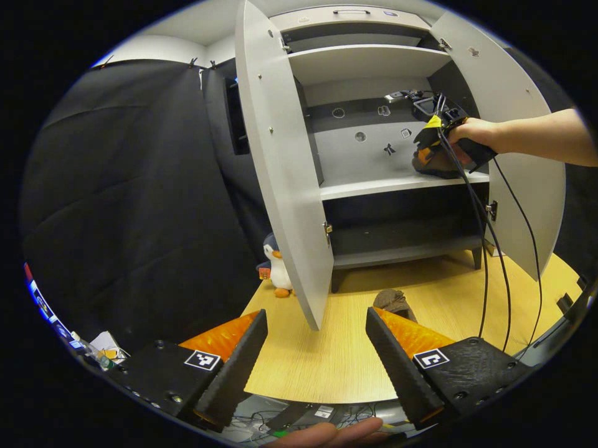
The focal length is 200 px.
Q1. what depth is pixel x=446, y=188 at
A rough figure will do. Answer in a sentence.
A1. The distance between the lens and pixel x=446, y=188 is 0.57 m.

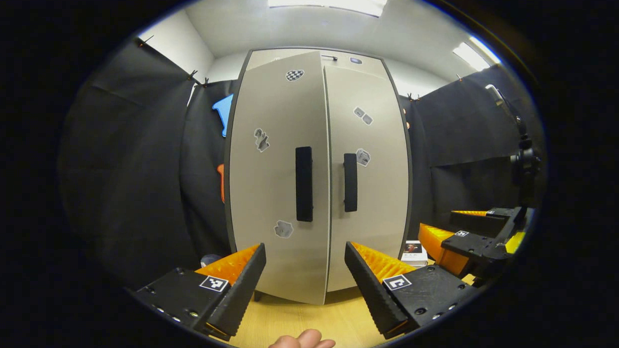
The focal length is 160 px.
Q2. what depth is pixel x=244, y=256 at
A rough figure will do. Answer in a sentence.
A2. The distance between the lens and pixel x=244, y=256 is 0.11 m.

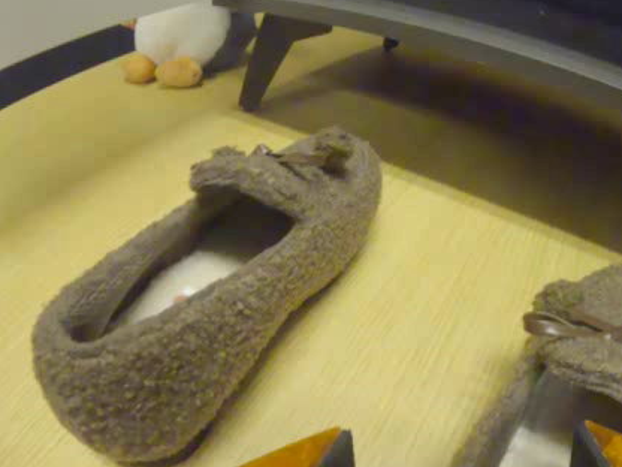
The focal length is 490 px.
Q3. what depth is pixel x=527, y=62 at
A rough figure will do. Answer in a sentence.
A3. The distance between the lens and pixel x=527, y=62 is 0.23 m.

